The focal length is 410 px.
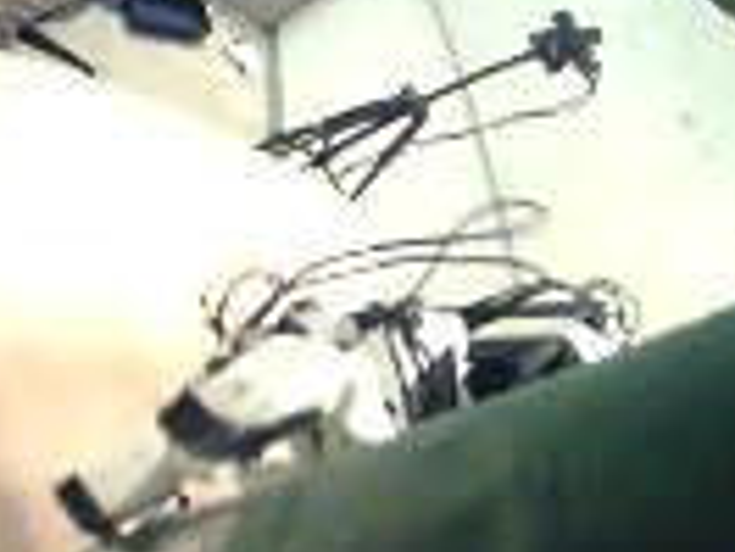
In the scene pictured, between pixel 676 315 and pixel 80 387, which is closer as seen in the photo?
pixel 80 387

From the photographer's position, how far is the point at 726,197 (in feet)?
2.760

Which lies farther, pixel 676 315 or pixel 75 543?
pixel 676 315

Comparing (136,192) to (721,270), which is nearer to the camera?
(136,192)

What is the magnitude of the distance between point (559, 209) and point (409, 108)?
48.0 cm

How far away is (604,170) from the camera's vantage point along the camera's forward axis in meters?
1.036

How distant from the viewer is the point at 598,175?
1.041 meters

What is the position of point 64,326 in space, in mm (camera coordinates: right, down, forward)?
(-266, 23, 326)

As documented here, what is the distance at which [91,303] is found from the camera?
1.170 feet

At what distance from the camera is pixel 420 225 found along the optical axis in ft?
4.438

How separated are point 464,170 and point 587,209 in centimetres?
39.4

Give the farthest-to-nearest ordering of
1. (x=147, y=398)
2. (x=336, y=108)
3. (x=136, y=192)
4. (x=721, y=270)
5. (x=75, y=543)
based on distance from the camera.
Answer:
(x=336, y=108)
(x=721, y=270)
(x=136, y=192)
(x=147, y=398)
(x=75, y=543)

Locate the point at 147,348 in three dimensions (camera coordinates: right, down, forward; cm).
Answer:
(-21.7, 5.8, 38.6)

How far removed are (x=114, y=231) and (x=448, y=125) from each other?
1142 mm

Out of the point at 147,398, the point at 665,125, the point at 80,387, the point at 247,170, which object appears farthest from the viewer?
the point at 665,125

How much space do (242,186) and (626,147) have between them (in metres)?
0.958

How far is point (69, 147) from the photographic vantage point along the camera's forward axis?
0.390 metres

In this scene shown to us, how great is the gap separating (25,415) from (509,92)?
1364 millimetres

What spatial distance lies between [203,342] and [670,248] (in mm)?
1030

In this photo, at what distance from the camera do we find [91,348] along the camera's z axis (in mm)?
340

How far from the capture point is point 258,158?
2.101ft

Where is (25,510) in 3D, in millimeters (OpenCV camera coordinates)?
(-271, 150, 231)

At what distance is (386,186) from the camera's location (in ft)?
4.786
